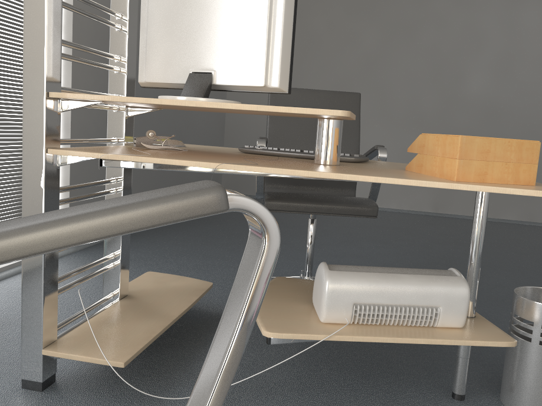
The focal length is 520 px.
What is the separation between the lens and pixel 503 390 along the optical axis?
1.70 m

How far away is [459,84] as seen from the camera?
5.49 m

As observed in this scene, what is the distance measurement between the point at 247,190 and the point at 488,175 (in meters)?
4.86

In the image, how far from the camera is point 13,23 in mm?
2618

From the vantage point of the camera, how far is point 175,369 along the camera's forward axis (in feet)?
5.86

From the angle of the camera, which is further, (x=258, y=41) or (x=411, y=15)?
(x=411, y=15)

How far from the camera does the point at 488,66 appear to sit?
17.8ft

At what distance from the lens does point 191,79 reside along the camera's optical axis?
1.54 metres

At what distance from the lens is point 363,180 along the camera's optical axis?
4.27 feet

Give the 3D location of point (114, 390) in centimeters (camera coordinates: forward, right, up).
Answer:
(162, -48, -58)

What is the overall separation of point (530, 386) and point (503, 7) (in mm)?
4787

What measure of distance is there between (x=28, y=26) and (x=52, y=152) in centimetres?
35

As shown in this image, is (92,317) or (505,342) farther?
(92,317)

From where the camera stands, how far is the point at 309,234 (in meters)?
2.51

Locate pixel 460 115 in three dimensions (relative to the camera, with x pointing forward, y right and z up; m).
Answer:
(5.53, 2.02, 0.94)

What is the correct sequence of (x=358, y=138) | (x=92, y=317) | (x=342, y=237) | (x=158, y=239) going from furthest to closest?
1. (x=342, y=237)
2. (x=158, y=239)
3. (x=358, y=138)
4. (x=92, y=317)

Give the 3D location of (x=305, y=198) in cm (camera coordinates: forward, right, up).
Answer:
(224, 15, 2)

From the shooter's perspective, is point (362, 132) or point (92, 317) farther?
point (362, 132)

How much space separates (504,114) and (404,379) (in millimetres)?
4409

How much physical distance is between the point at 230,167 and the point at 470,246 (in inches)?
32.0

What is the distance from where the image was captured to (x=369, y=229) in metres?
4.60

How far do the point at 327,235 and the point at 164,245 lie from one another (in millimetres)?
1345

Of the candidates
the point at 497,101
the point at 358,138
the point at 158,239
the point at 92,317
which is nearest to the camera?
the point at 92,317
